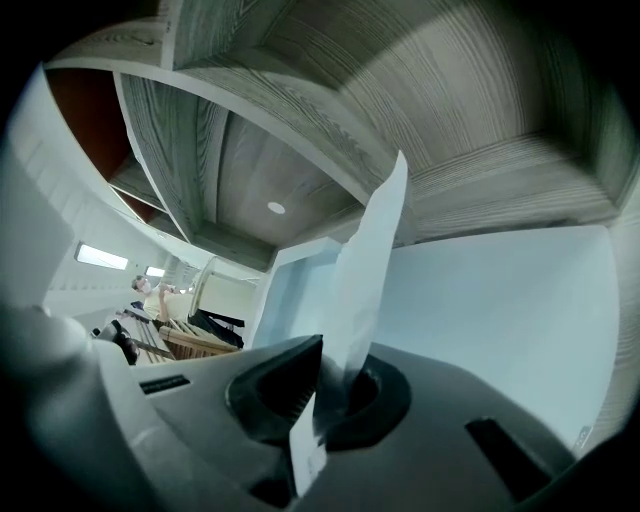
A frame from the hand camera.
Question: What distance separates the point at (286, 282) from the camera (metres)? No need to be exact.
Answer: 0.36

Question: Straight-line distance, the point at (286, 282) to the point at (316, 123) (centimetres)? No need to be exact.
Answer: 32

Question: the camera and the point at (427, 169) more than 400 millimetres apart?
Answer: no

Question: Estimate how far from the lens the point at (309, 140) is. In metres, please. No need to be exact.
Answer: 0.08

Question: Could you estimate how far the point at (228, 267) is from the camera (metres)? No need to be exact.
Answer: 1.72

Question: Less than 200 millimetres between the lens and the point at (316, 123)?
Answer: yes

